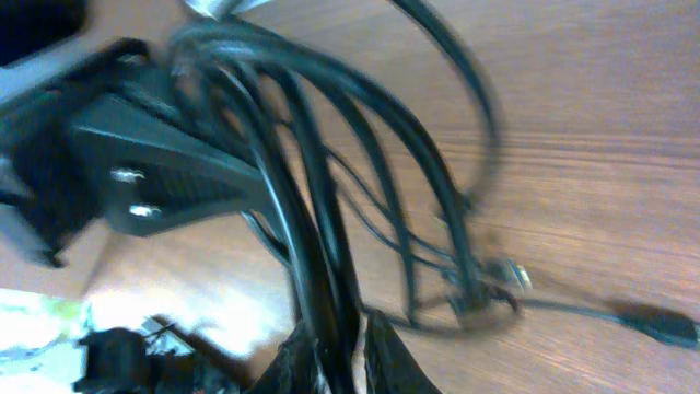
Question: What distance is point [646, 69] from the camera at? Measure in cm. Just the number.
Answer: 32.8

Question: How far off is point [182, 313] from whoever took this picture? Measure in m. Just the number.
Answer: 0.593

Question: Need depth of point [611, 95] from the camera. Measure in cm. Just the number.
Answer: 33.7

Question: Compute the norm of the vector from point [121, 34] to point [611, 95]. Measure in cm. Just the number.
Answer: 99.6

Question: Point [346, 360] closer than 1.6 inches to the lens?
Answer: no

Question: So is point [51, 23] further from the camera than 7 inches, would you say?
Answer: no

